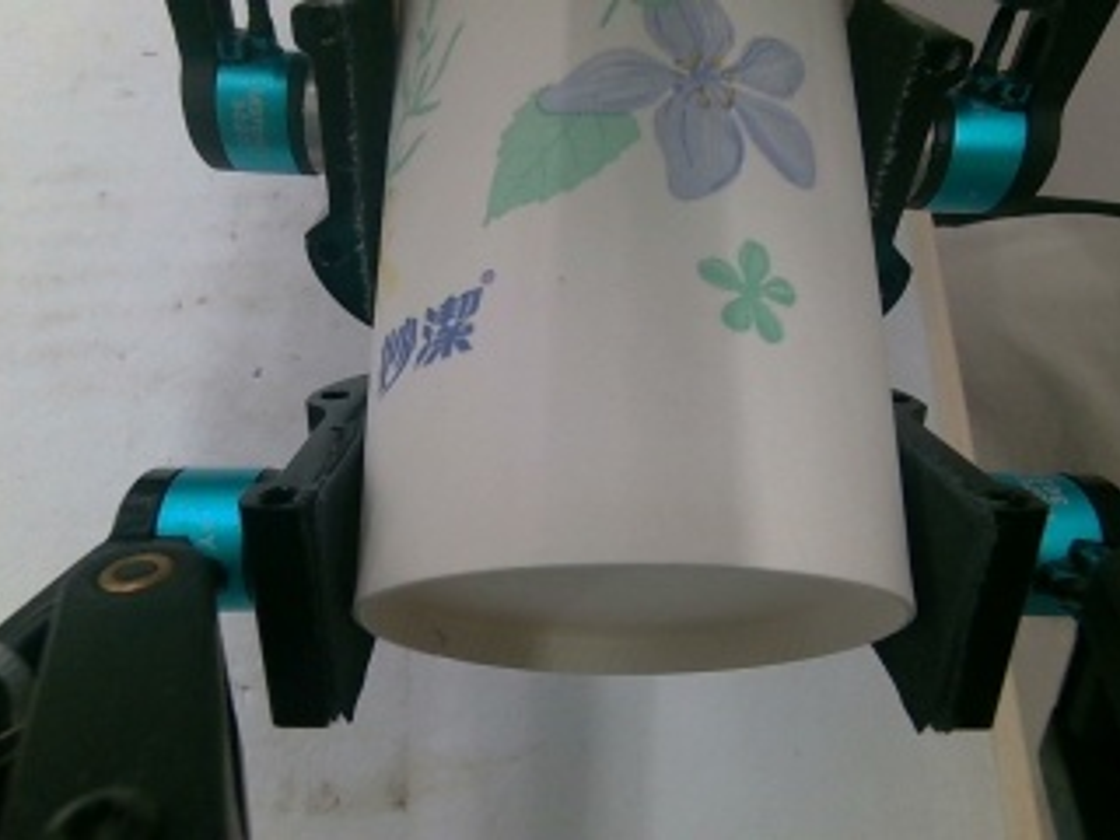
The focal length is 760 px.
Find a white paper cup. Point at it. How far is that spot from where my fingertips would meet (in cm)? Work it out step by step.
Where the fingertips would meet: pixel (603, 470), depth ≈ 11.4 cm
White paper cup: pixel (635, 519), depth ≈ 5.4 cm
Ahead = object depth - fingertip depth = 5.4 - 11.4 = -6.0 cm
Right of the fingertips ≈ -0.3 cm
Down from the fingertips ≈ 0.0 cm
Total distance = √(ahead² + right² + down²) = √((-6.0)² + (-0.3)² + 0.0²) = 6.0 cm
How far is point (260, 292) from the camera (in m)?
0.211
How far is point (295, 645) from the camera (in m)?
0.072
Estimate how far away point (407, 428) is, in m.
0.063
